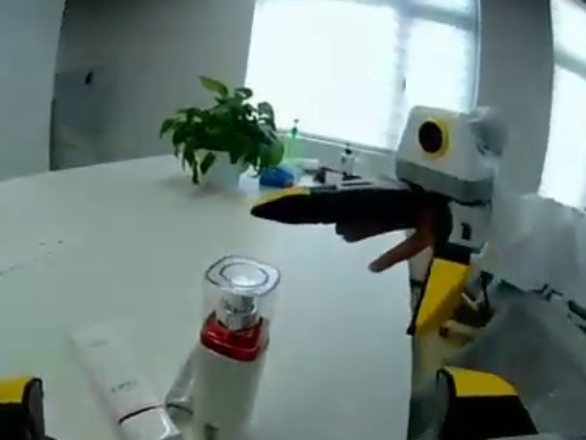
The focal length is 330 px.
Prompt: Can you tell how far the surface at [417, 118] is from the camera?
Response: About 0.234 meters from the camera.

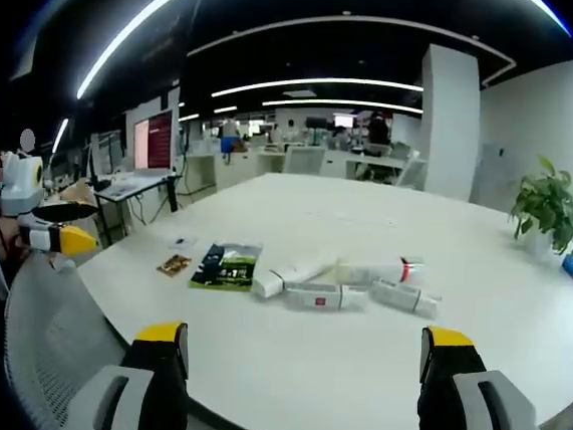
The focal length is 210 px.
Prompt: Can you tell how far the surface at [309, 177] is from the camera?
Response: About 1.208 meters from the camera.

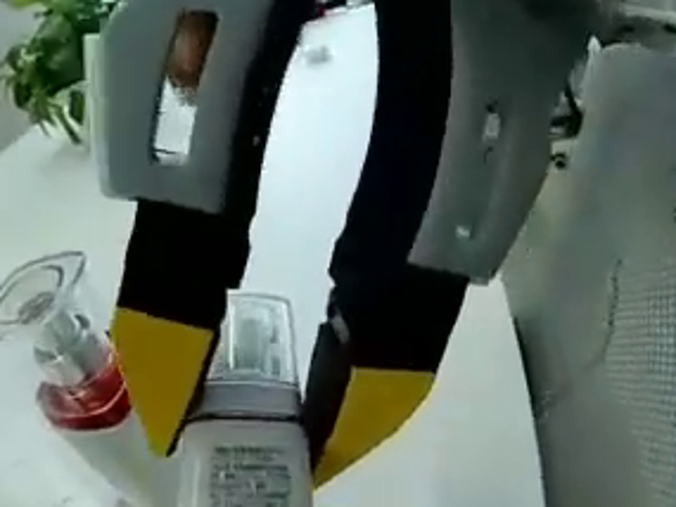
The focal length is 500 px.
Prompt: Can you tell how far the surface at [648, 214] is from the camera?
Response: About 0.197 meters from the camera.

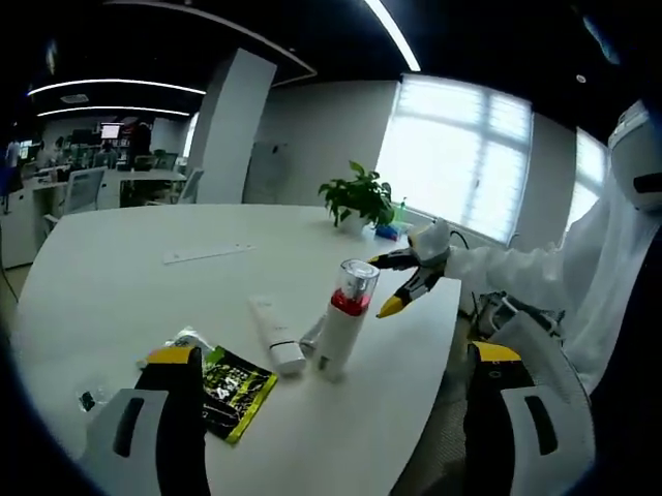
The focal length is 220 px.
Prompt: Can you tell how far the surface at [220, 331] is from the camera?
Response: About 0.287 meters from the camera.

